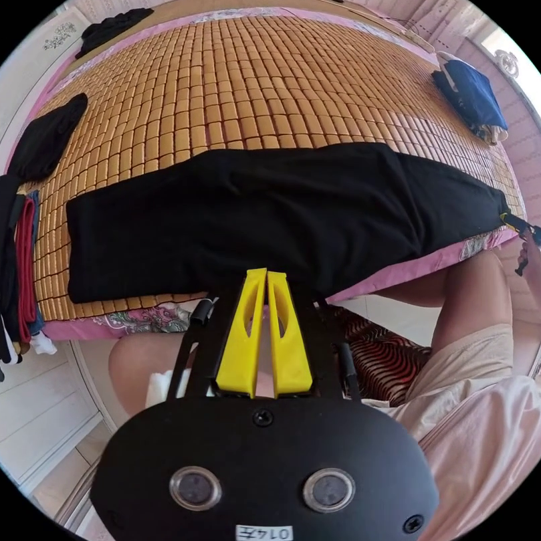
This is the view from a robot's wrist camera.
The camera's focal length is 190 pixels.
(1) Compute the depth of point 267,210 in camera coordinates.
Solution: 24.7 cm
(2) If you stretched a string from point 182,225 straight to point 310,160, how long would it be?
Solution: 20.7 cm
(3) Check: point 310,160 nearer than 10 cm to camera? Write 1 for yes and 0 for no.
Solution: 0
(4) what depth is point 353,268 at
Solution: 26.9 cm
(5) does the camera sit more than 11 cm from point 134,328
Write 1 for yes and 0 for no.
Solution: 1
(6) Estimate depth: point 182,225.
Solution: 23.5 cm
(7) Please identify which of point 404,318 and point 136,171 is nearest the camera.
Solution: point 136,171
